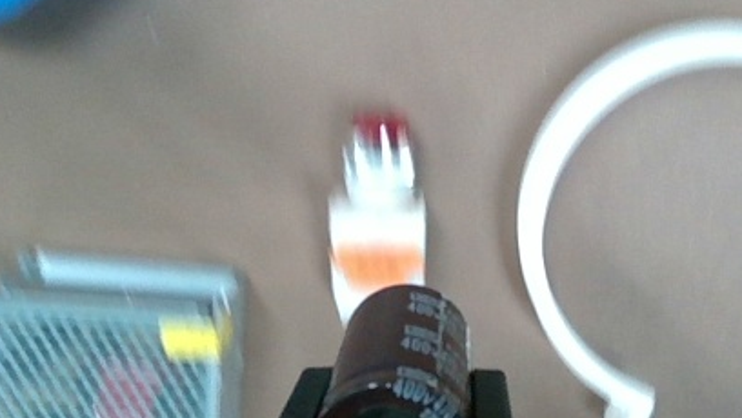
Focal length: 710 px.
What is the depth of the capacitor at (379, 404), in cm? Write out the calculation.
Actual size ≈ 2.7 cm
Edge pixels: (324, 404), (470, 404)
Size in pixels = 470 - 324 = 146 px
Distance from the camera = focal length * actual size / size in pixels = 710 * 2.7 / 146 = 13.1 cm
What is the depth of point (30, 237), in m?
0.298
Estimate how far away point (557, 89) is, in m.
0.292
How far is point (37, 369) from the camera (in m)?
0.268
